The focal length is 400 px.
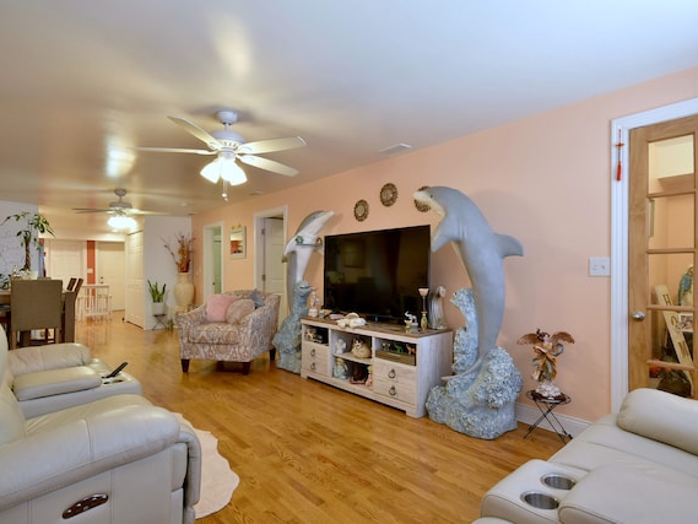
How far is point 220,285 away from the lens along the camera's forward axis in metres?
7.77

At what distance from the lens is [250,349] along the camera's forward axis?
4.33 m

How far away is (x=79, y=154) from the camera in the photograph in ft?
12.5

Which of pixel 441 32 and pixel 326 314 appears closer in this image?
pixel 441 32

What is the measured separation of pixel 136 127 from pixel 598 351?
12.1ft

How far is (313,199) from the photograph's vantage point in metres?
5.02

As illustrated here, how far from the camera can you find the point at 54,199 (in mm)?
6060

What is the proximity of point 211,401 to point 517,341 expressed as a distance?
2.57 metres

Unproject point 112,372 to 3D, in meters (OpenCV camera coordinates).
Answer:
(-1.47, 0.69, 2.49)

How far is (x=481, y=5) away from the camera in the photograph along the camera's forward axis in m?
1.72

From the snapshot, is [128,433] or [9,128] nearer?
[128,433]

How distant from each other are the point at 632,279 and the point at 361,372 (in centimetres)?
236

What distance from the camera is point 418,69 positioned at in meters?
2.26

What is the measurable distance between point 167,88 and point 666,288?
3.27m

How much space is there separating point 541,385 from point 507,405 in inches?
11.2

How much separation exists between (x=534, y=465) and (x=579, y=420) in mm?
1666

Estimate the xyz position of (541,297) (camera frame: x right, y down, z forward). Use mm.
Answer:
(1398, 258, 2898)

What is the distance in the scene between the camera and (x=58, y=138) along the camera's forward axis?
336 cm

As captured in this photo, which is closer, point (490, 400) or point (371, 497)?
point (371, 497)

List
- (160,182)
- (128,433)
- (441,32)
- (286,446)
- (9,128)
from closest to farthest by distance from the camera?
1. (128,433)
2. (441,32)
3. (286,446)
4. (9,128)
5. (160,182)

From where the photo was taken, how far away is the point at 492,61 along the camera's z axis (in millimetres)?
2186

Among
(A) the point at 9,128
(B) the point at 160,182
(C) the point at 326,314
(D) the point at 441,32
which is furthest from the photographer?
(B) the point at 160,182

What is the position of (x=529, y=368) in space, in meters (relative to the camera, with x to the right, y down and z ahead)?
(1.34, 0.79, 2.96)
